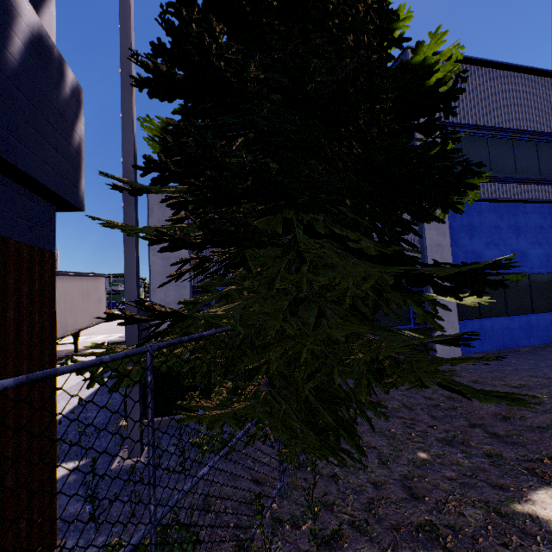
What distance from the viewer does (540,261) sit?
9.88 metres

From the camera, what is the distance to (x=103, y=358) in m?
1.44

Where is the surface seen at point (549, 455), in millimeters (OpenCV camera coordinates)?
(3796, 2493, 3826)

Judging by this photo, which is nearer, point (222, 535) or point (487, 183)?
point (222, 535)

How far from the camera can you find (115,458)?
4.16m

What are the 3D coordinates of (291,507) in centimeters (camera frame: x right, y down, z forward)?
(17, 266, 317)

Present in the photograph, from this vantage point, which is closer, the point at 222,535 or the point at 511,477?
the point at 222,535

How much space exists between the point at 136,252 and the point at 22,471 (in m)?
2.83

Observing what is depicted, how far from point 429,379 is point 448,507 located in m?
2.19

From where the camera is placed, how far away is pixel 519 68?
1016 cm

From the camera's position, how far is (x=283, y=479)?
11.2ft

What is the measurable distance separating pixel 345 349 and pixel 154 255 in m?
5.52

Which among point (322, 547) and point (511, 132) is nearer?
point (322, 547)

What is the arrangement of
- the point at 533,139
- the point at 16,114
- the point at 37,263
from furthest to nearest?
the point at 533,139
the point at 37,263
the point at 16,114

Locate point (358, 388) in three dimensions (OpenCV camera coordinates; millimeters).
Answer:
(746, 1020, 2500)

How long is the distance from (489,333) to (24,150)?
38.7 feet

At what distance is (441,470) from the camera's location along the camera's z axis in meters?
3.65

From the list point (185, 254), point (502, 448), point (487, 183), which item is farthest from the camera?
point (487, 183)

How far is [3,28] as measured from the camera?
79.7 inches

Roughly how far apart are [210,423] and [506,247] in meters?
11.7

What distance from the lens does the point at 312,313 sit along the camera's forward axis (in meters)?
3.33

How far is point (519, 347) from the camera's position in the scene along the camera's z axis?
30.6ft

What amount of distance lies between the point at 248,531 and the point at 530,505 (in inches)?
121
